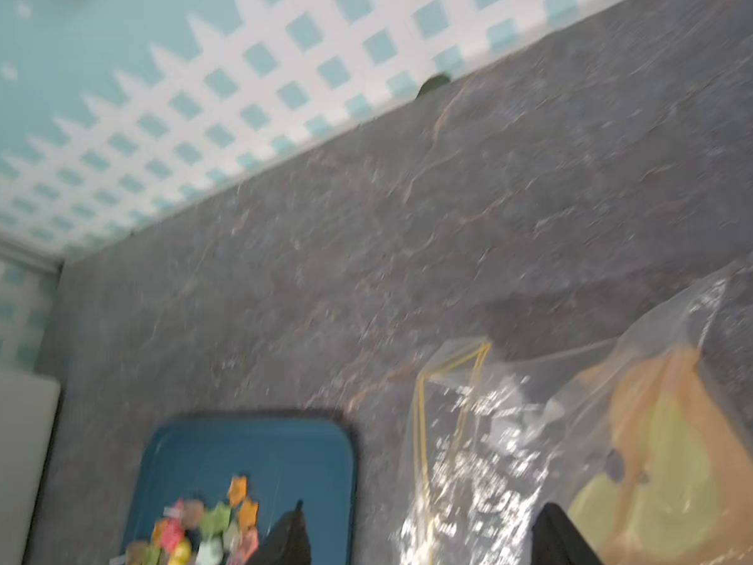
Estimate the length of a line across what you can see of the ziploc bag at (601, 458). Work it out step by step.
Actual size ≈ 22.1 cm
Edges: (408, 507), (739, 423)
Size in pixels = sqrt((739 - 408)^2 + (507 - 423)^2) = 341 px
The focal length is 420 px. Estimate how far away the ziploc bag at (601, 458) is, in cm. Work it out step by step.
Depth = focal length * actual size / size in pixels = 420 * 22.1 / 341 = 27.2 cm
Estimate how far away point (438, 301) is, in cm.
36.6
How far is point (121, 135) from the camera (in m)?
0.548
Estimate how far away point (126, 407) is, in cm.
51.8
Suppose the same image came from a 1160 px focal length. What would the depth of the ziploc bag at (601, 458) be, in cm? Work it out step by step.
Depth = focal length * actual size / size in pixels = 1160 * 22.1 / 341 = 75.2 cm
